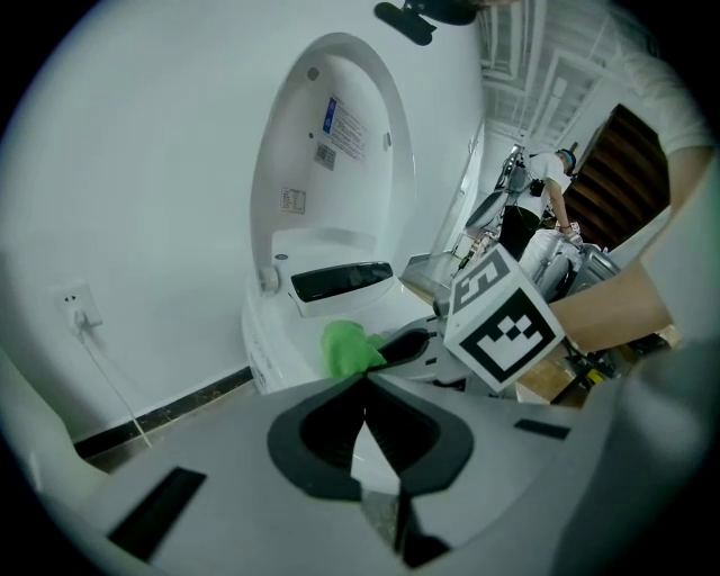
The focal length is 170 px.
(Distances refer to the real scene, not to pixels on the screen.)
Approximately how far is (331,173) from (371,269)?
0.21 meters

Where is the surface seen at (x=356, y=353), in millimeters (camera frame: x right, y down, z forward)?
(-4, 65, 167)

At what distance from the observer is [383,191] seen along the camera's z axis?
0.43 meters

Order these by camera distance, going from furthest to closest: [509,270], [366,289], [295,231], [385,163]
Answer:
1. [385,163]
2. [366,289]
3. [295,231]
4. [509,270]

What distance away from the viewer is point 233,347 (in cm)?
42.9

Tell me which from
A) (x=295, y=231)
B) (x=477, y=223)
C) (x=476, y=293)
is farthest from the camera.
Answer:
(x=477, y=223)

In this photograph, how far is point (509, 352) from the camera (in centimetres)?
8.9

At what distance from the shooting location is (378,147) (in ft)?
1.17

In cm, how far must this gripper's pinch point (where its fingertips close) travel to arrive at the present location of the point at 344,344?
6.5

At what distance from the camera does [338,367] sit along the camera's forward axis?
0.542 ft

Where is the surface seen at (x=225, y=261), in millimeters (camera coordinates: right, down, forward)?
(-316, -67, 338)

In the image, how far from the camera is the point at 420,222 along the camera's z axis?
1.21 m

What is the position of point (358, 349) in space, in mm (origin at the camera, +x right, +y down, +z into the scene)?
(-1, 61, 169)

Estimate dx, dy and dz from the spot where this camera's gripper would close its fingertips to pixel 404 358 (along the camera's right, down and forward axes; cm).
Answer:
(4.9, 3.5, 9.5)

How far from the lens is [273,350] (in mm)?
196

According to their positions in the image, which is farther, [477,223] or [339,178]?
[477,223]

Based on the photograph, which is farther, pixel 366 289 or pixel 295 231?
pixel 366 289

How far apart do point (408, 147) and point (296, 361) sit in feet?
1.79

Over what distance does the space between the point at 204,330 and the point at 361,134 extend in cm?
60.9

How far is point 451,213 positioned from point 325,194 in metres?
2.37

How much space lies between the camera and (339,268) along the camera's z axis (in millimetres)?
292

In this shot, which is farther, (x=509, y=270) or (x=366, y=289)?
(x=366, y=289)

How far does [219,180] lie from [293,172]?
0.17 metres

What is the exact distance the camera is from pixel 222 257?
0.33m

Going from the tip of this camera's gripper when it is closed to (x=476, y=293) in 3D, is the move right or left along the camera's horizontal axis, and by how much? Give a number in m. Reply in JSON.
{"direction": "right", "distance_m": 0.076}

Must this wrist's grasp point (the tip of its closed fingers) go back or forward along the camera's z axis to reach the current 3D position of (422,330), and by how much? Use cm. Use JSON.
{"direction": "forward", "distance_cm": 7.5}

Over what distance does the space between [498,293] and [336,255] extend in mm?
278
